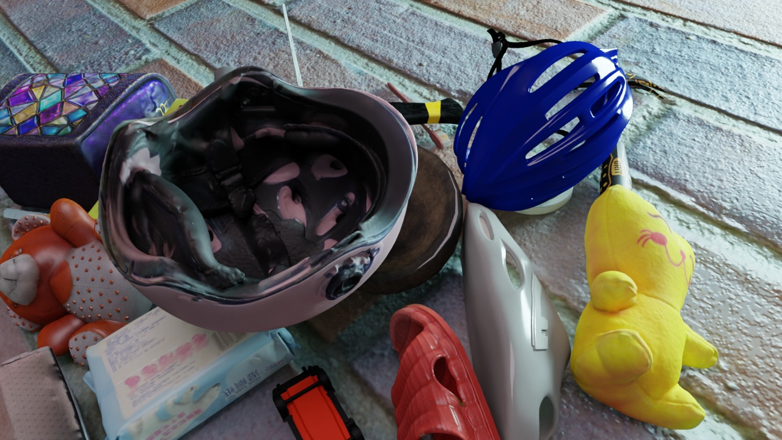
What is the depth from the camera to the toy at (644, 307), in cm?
48.8
